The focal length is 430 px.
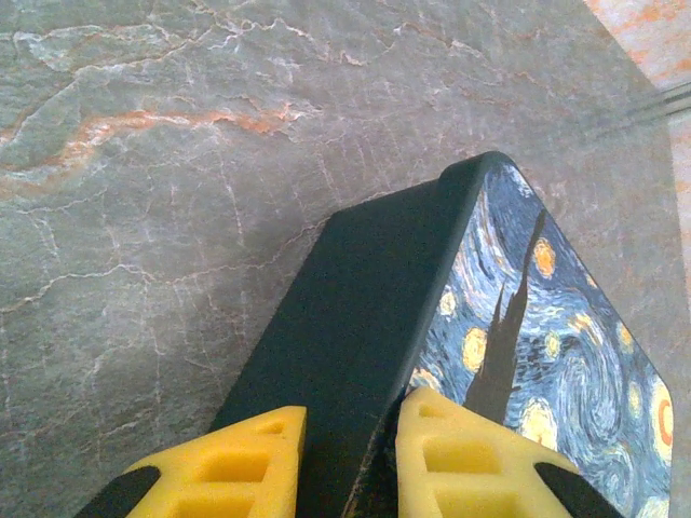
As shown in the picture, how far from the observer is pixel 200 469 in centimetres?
6.4

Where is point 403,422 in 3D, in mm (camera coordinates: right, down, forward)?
(11, 28, 72)

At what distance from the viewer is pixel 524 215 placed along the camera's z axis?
0.396 feet

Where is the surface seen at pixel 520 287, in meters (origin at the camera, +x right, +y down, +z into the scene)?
(0.050, 0.008, 0.117)

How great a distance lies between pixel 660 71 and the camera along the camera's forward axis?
0.579 m

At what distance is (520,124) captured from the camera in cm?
29.7

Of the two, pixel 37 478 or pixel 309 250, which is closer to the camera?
pixel 37 478

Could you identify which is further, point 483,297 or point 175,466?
point 483,297

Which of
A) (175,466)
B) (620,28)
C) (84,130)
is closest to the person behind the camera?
(175,466)

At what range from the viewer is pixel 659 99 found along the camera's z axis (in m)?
0.549

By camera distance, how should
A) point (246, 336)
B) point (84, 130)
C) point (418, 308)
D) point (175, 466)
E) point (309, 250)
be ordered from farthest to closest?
point (309, 250)
point (246, 336)
point (84, 130)
point (418, 308)
point (175, 466)

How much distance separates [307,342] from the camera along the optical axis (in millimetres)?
116

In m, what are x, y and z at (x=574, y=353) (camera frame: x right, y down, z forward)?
(0.074, 0.029, 0.132)

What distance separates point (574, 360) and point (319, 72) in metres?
0.150

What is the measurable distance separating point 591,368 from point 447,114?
15.9 centimetres

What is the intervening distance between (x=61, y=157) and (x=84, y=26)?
0.139ft

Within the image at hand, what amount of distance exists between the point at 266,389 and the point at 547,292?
3.40 inches

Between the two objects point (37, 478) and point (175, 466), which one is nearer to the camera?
point (175, 466)

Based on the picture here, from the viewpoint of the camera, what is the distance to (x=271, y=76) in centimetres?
16.8

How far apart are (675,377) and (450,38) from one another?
44.6cm

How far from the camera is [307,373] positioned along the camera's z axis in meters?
0.106

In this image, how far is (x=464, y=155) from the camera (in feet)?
0.813

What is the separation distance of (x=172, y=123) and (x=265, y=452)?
115mm
